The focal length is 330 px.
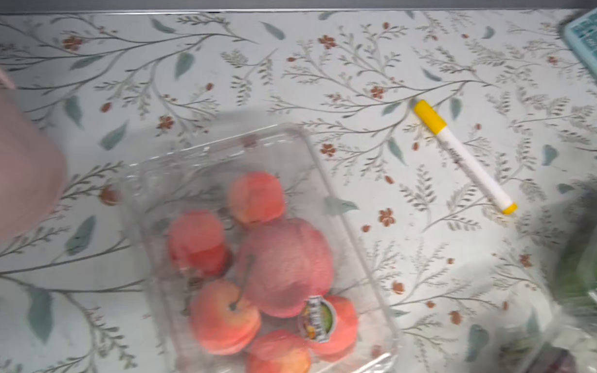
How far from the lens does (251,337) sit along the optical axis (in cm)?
20.4

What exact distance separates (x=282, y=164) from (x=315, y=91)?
87 millimetres

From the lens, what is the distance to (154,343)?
0.755 ft

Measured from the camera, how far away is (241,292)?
208 millimetres

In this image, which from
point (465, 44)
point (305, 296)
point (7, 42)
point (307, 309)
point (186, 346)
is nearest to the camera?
point (307, 309)

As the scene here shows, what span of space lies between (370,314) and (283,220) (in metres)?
0.105

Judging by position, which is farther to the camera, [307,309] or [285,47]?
[285,47]

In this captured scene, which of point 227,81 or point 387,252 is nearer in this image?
point 387,252

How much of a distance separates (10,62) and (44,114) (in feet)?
0.185

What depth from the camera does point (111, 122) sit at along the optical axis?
298 millimetres

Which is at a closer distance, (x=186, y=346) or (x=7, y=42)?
(x=186, y=346)

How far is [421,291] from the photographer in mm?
268

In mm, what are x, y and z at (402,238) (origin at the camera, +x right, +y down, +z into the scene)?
(94, 45, 286)

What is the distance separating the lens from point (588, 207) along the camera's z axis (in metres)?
0.329

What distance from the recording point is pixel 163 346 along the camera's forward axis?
0.754 feet

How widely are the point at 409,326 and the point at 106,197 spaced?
0.261 metres

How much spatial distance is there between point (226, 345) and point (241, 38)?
279 millimetres

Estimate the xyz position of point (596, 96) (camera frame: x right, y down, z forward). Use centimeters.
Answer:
(38.3, -10.8, 40.2)

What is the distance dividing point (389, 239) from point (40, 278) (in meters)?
0.266

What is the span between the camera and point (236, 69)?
339mm

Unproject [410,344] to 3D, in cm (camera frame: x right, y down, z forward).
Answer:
(9.2, 12.0, 24.8)

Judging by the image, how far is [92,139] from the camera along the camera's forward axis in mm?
290

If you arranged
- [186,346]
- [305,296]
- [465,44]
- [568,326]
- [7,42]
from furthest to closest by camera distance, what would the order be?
[465,44] → [7,42] → [568,326] → [186,346] → [305,296]
